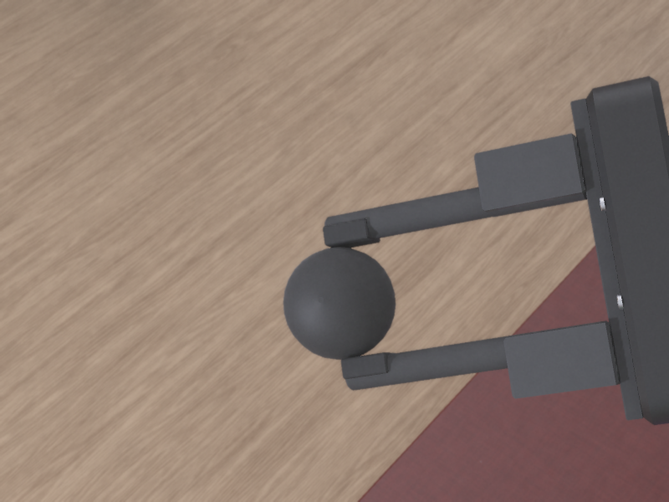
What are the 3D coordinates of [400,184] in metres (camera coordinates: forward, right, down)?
(1.841, 0.116, -0.116)

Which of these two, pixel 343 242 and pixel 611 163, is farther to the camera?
pixel 343 242

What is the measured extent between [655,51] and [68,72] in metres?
1.162

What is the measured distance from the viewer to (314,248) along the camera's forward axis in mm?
1746

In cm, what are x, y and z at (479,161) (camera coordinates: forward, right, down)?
(37.9, 5.2, -3.2)

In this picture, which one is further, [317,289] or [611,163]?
[317,289]

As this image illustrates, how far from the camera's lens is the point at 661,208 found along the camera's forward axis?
35.1 cm

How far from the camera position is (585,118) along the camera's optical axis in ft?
1.221

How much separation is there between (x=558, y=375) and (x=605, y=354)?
1.7 centimetres

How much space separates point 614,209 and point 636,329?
0.041 m

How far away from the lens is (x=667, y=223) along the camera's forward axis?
1.147 feet

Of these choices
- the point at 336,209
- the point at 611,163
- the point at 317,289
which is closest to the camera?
the point at 611,163

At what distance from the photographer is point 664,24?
2124mm

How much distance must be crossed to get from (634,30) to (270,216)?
86.8 cm

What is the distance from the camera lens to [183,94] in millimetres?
2032

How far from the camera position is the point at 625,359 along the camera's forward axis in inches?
14.15

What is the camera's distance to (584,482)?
0.655 m

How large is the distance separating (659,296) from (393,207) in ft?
0.331

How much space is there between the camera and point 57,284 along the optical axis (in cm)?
171.6

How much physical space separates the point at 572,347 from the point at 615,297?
2.3 cm

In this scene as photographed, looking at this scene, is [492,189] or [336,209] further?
[336,209]

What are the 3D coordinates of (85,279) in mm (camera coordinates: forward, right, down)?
(1719, -407, 47)

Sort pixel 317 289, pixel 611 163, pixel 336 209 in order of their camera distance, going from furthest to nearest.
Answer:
1. pixel 336 209
2. pixel 317 289
3. pixel 611 163
